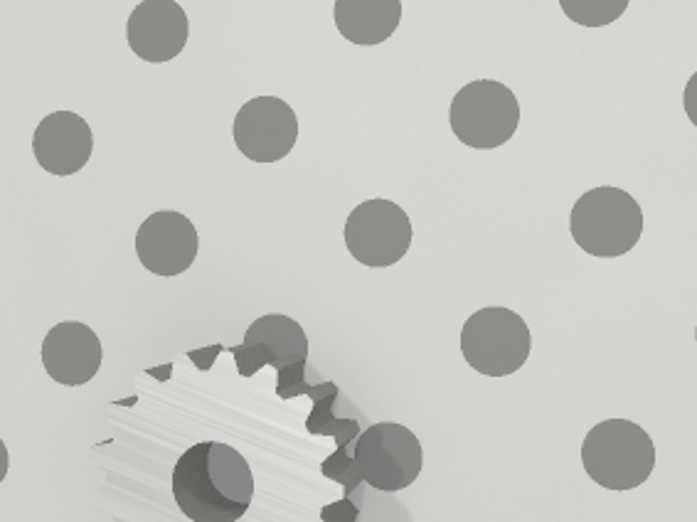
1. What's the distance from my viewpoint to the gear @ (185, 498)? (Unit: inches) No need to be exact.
7 inches.
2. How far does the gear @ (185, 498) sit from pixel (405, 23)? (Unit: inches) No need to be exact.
3 inches.
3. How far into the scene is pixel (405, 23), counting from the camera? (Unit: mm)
176 millimeters.
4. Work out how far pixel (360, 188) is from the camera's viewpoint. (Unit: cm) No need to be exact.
18 centimeters.
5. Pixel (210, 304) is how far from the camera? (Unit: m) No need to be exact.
0.18 meters.
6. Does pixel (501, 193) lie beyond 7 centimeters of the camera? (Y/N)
Y.
